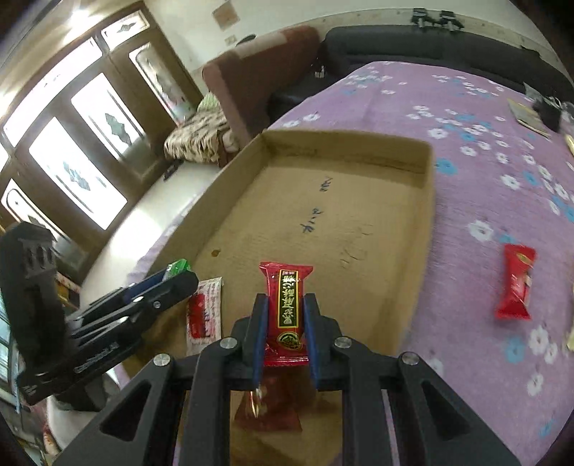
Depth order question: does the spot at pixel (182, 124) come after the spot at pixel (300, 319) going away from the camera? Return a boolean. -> true
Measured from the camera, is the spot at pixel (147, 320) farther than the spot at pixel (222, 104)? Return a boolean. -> false
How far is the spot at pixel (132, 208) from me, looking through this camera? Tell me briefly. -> Somewhere near 92.8 inches.
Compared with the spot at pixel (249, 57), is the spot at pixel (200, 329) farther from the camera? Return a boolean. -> false
